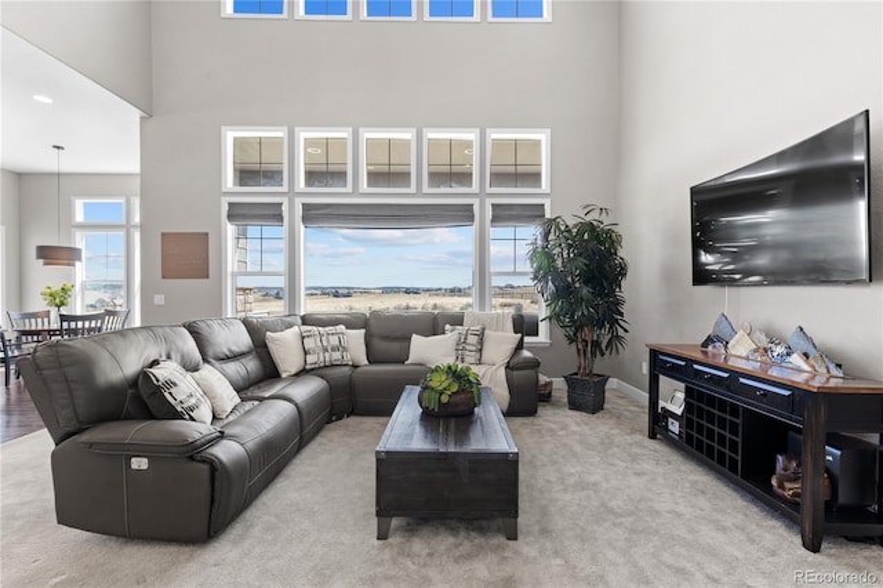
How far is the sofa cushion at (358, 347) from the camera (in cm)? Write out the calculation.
Edge pixels: (355, 329), (358, 366)
Physical size ≈ 38.6 cm
Size in pixels = √((358 − 355)² + (366 − 329)²) = 37 px
Focal length ≈ 420 px
Depth = focal length × physical size / size in pixels = 420 × 38.6 / 37 = 438.2 cm
